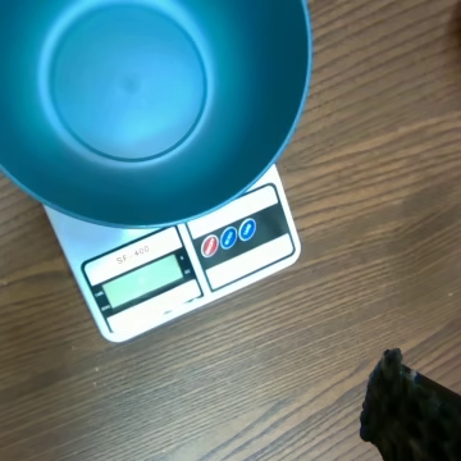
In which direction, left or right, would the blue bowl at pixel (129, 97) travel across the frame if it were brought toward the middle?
Right.
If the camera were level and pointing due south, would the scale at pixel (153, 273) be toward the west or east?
East.
